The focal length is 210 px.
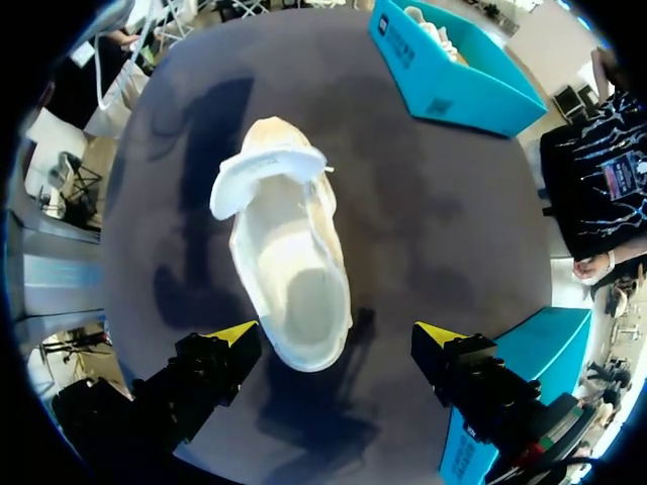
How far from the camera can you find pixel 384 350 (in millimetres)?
259

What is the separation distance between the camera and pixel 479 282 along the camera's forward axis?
0.929 feet

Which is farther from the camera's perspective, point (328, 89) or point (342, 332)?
point (328, 89)

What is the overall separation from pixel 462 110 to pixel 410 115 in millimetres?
99

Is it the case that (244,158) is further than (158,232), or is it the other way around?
(158,232)

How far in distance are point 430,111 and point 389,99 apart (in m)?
0.076

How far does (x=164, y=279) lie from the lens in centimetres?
23.9

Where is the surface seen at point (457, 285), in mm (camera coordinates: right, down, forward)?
(178, 55, 279)

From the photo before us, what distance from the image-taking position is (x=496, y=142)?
12.76 inches

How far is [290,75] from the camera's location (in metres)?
0.295

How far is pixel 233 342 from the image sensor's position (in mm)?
76

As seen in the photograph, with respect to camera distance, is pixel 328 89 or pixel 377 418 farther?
pixel 328 89

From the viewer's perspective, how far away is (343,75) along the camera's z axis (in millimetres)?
304

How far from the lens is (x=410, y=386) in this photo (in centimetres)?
25.6

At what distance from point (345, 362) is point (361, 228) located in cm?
17.8

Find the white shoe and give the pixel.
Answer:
(287,263)

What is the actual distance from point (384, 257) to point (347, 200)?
89 mm

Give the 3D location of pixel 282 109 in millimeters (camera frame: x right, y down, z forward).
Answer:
(-90, -225, 285)
